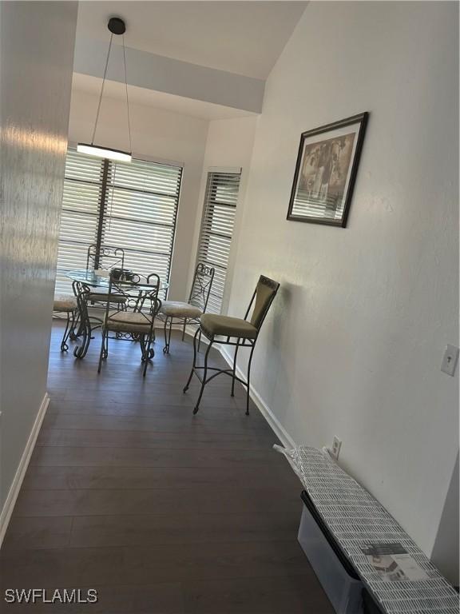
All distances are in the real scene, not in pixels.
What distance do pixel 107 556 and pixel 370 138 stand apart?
2.42 meters

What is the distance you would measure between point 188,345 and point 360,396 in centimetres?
305

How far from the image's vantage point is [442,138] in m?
1.79

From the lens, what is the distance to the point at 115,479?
7.82 ft

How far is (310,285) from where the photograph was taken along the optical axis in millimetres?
2930

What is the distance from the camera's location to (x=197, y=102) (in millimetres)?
4375

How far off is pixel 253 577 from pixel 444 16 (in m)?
2.55

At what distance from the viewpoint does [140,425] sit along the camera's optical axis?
3018mm

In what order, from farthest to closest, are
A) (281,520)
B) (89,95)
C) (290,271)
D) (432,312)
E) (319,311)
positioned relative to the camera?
(89,95) > (290,271) > (319,311) > (281,520) > (432,312)

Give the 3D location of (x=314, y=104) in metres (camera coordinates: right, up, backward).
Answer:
(0.61, 1.47, -3.15)

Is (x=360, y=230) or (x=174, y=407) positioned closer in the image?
(x=360, y=230)

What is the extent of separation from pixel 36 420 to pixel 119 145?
347 cm

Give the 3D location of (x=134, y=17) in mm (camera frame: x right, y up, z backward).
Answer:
(-812, 2455, -3691)

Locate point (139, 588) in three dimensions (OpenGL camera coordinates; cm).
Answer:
(-36, -112, -173)

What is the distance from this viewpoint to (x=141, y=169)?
520 centimetres

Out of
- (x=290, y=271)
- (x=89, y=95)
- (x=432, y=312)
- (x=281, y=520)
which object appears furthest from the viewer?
(x=89, y=95)

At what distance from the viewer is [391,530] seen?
5.90 ft

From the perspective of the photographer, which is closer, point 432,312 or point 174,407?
point 432,312

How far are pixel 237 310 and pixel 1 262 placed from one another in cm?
315

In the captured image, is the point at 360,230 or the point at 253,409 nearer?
the point at 360,230

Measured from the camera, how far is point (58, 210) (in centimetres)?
277

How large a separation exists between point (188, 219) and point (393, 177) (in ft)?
11.8

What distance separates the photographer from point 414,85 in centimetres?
201
